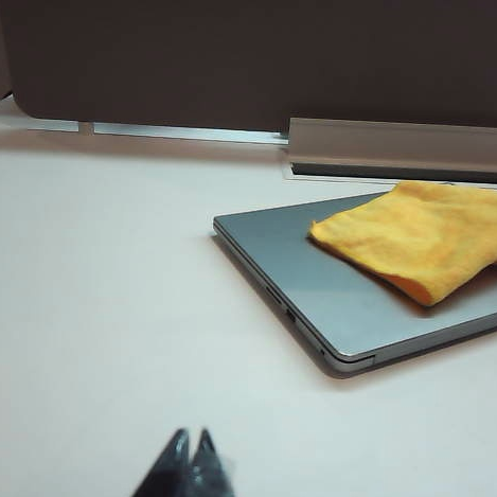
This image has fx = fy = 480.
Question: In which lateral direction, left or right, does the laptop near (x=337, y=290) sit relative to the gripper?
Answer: Right.

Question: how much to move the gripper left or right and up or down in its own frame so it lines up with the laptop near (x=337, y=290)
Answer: Right: 8.5 cm, then down: 13.3 cm.

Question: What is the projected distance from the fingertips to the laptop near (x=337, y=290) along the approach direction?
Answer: Approximately 26.1 cm.

